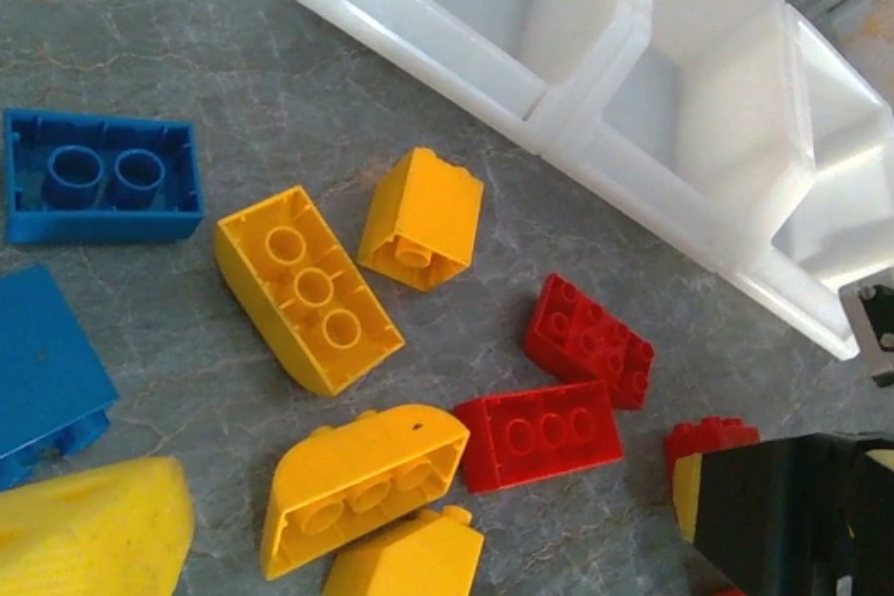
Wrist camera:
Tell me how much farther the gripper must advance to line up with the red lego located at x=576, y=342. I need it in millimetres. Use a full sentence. Ignoring sideways offset, the red lego located at x=576, y=342 is ahead of the fingertips along the approach axis by 162 millimetres.
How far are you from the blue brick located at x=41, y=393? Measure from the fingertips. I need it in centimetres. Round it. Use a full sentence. From the end effector fingertips to the blue brick located at x=41, y=393 it is 12 centimetres.
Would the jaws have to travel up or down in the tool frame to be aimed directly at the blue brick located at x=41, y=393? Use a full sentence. In the gripper frame, the vertical direction toward the blue brick located at x=41, y=393 is down.
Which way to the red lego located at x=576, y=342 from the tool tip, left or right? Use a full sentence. Compared with the jaws, the red lego located at x=576, y=342 is off to the right.
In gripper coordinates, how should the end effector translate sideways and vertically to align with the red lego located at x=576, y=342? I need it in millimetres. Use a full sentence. To center the red lego located at x=576, y=342 on the tool axis, the gripper moves 25 millimetres to the right and 86 millimetres down.
